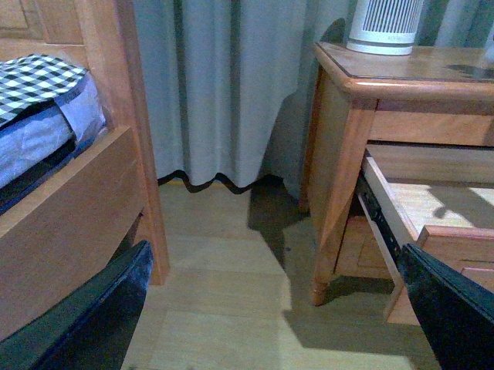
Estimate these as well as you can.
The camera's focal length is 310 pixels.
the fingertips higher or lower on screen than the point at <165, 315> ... higher
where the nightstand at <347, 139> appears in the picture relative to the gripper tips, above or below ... above
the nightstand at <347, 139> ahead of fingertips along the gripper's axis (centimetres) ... 35.9
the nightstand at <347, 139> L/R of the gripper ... right
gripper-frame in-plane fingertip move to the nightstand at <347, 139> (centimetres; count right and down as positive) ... (14.3, 9.7)
